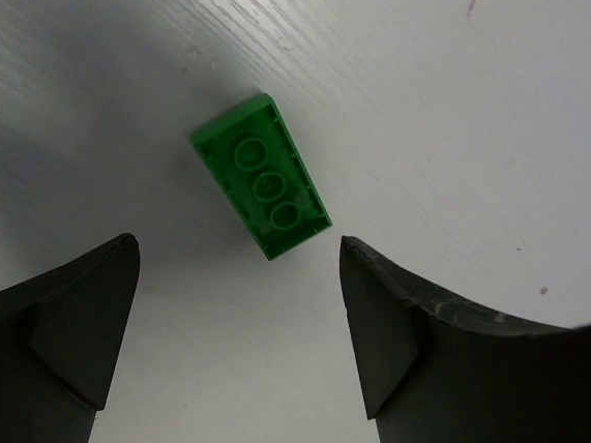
Query: I need to know whether the green lego is less than 0.023 m from the hand's fingertips.
A. Yes
B. No
Result: B
